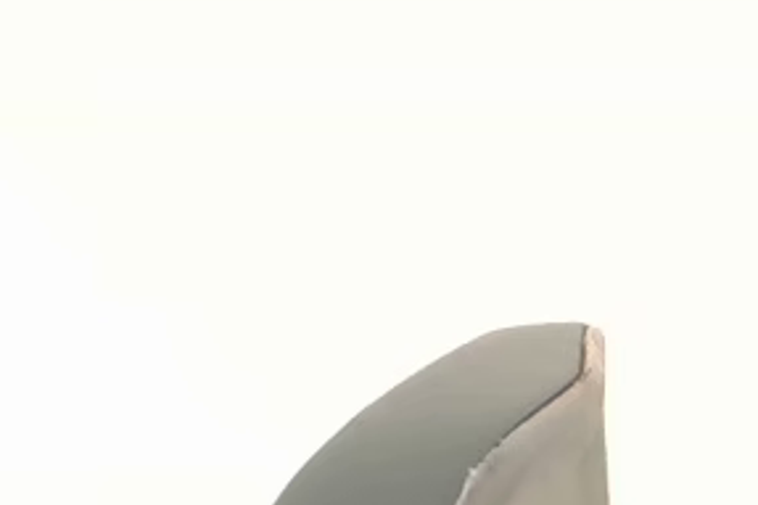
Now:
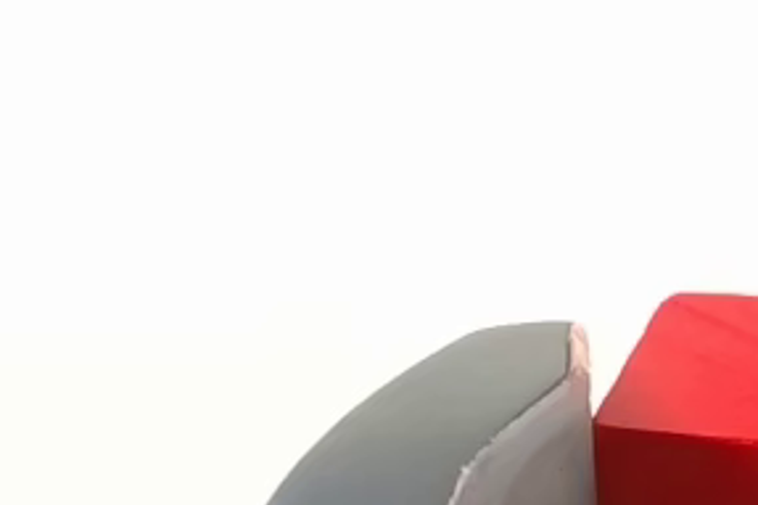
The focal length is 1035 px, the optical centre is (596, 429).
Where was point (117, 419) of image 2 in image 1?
out of view
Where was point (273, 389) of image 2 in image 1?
[215, 501]
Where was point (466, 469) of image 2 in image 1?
moved
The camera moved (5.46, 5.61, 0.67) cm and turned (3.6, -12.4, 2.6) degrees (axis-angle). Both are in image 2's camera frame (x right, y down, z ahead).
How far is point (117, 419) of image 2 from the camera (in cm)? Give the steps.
In image 1: out of view, so can't triangulate
Estimated depth ≈ 34.7 cm
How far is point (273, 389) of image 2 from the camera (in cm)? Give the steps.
In image 1: (215, 501)
Lens distortion: small
Corrected for the turn = (215, 501) rotated by (-3.6, 12.4, -2.6) degrees = (457, 573)
Parallax in x = 457 − 273 = 184 px
Pixels from centre = 457 − 596 = -139 px
Depth = (focal length × move right − pixels from centre × move ahead) / parallax = (1035 × 5.46 − (-139) × 0.67) / 184 = (5651.1 − (-93.13)) / 184 = 5744.23 / 184 = 31.2 cm
